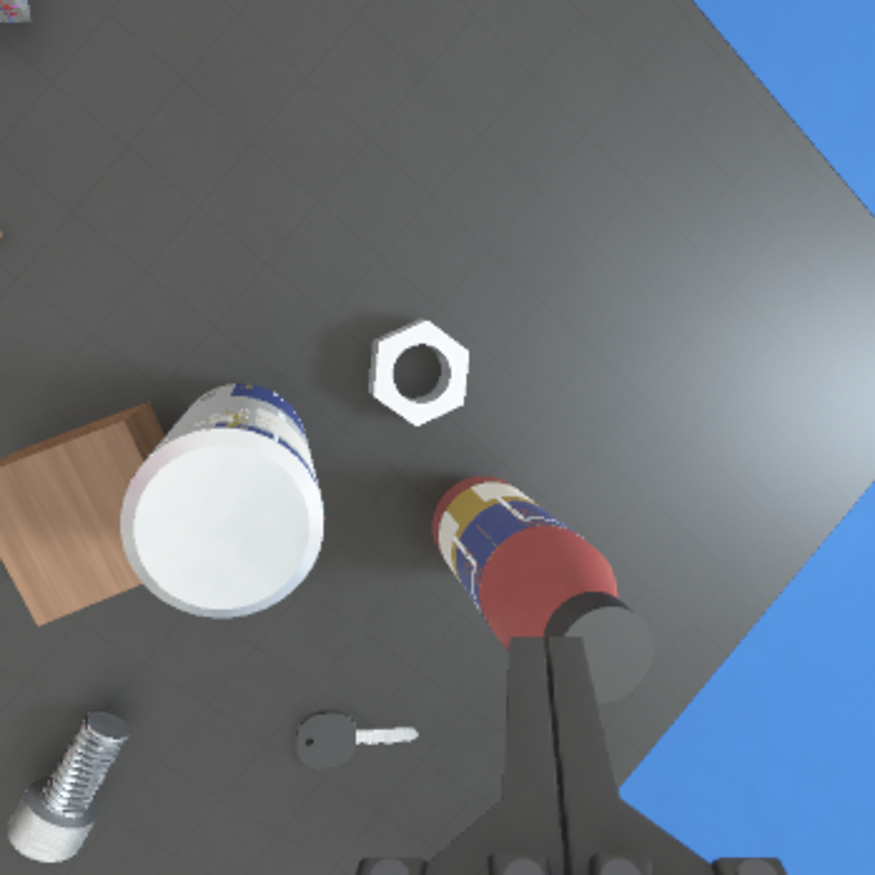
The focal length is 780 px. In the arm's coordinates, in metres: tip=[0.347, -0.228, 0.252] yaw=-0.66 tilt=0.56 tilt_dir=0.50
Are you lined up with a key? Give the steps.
Key: at (339, 738)
Spot straight below the gripper: (367, 433)
Error right in the picture ≈ -0.019 m
Error up in the picture ≈ -0.144 m
Picture right, in the arm's axes = (cos(yaw), sin(yaw)) = (cos(-0.66), sin(-0.66)) = (0.790, -0.613)
Picture up, in the arm's axes = (-sin(yaw), cos(yaw)) = (0.613, 0.790)
Move = error right × picture right + error up × picture up = -0.019 × (0.790, -0.613) + (-0.144) × (0.613, 0.790) = (-0.103, -0.102) m
New position = tip + move = (0.347, -0.228) + (-0.103, -0.102) = (0.244, -0.330) m
Length of the move = √((-0.103)² + (-0.102)²) = 0.145 m
Lined up (within 0.02 m)? 0.145 ≥ 0.02, so no
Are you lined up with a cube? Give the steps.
Cube: at (66, 512)
Spot straight below the gripper: (367, 433)
Error right in the picture ≈ -0.111 m
Error up in the picture ≈ -0.013 m
Picture right, in the arm's axes = (cos(yaw), sin(yaw)) = (cos(-0.66), sin(-0.66)) = (0.790, -0.613)
Picture up, in the arm's axes = (-sin(yaw), cos(yaw)) = (0.613, 0.790)
Move = error right × picture right + error up × picture up = -0.111 × (0.790, -0.613) + (-0.013) × (0.613, 0.790) = (-0.096, 0.058) m
New position = tip + move = (0.347, -0.228) + (-0.096, 0.058) = (0.251, -0.170) m
Length of the move = √((-0.096)² + 0.058²) = 0.112 m
Lined up (within 0.02 m)? 0.112 ≥ 0.02, so no
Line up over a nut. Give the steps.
Nut: at (445, 387)
Spot straight below the gripper: (367, 433)
Error right in the picture ≈ 0.032 m
Error up in the picture ≈ 0.020 m
Picture right, in the arm's axes = (cos(yaw), sin(yaw)) = (cos(-0.66), sin(-0.66)) = (0.790, -0.613)
Picture up, in the arm's axes = (-sin(yaw), cos(yaw)) = (0.613, 0.790)
Move = error right × picture right + error up × picture up = 0.032 × (0.790, -0.613) + 0.020 × (0.613, 0.790) = (0.038, -0.004) m
New position = tip + move = (0.347, -0.228) + (0.038, -0.004) = (0.385, -0.232) m
Length of the move = √(0.038² + (-0.004)²) = 0.038 m
Lined up to begin with (within 0.02 m)? 0.038 ≥ 0.02, so no
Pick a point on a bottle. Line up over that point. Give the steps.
Bottle: at (540, 580)
Spot straight below the gripper: (367, 433)
Error right in the picture ≈ 0.042 m
Error up in the picture ≈ -0.032 m
Picture right, in the arm's axes = (cos(yaw), sin(yaw)) = (cos(-0.66), sin(-0.66)) = (0.790, -0.613)
Picture up, in the arm's axes = (-sin(yaw), cos(yaw)) = (0.613, 0.790)
Move = error right × picture right + error up × picture up = 0.042 × (0.790, -0.613) + (-0.032) × (0.613, 0.790) = (0.014, -0.051) m
New position = tip + move = (0.347, -0.228) + (0.014, -0.051) = (0.361, -0.279) m
Length of the move = √(0.014² + (-0.051)²) = 0.053 m
Lined up to begin with (within 0.02 m)? 0.053 ≥ 0.02, so no
